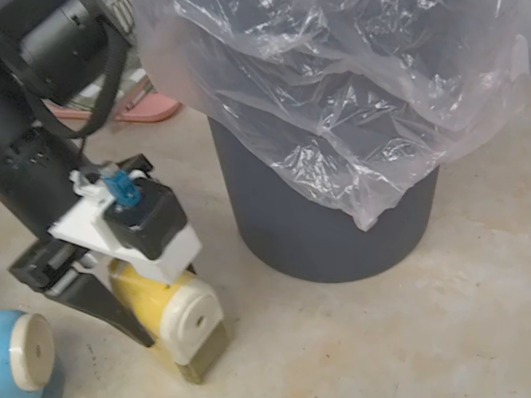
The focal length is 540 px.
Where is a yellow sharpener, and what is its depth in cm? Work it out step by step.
Location: (177, 311)
Opposite edges: (148, 330), (199, 280)
Span in the image = sqrt((199 - 148)**2 + (330 - 280)**2) = 71 px
Physical span ~ 4.4 cm
Distance from the camera = focal length * physical span / span in the image = 540 * 4.4 / 71 = 33.5 cm
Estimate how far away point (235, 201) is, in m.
0.450
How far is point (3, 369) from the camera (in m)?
0.339
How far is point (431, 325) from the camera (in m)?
0.416
